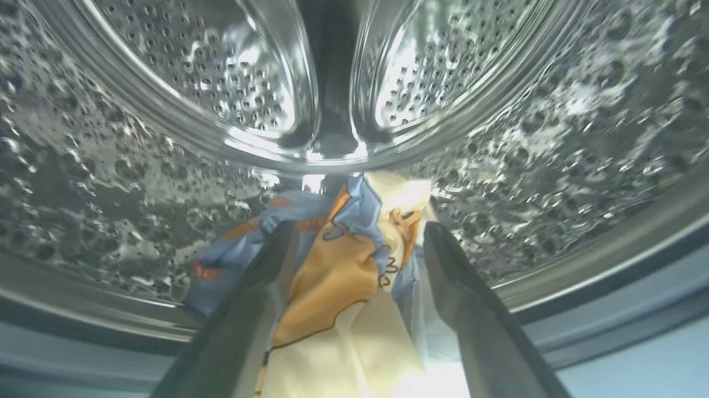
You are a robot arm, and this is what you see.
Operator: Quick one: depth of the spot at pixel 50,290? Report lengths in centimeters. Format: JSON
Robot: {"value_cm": 13.8}
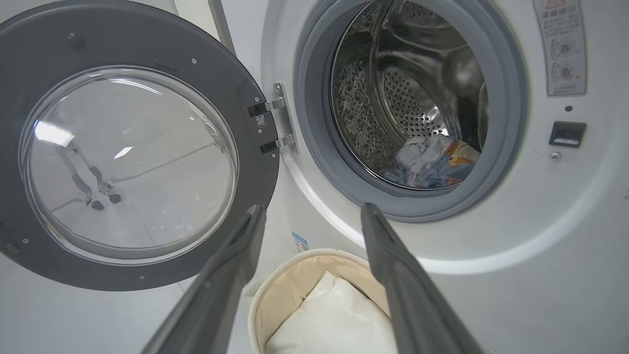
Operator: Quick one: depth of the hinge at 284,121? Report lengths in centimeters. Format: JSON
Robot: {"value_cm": 45.1}
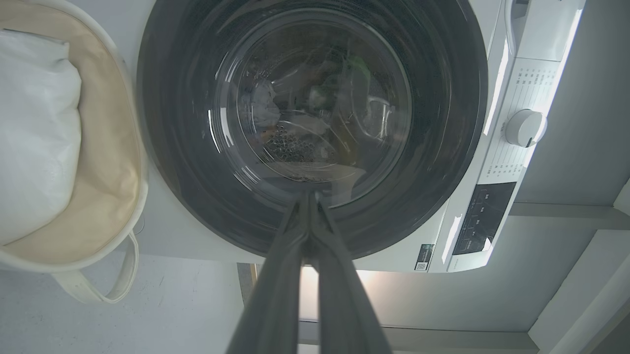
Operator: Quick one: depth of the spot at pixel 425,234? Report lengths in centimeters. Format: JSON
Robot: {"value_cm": 39.4}
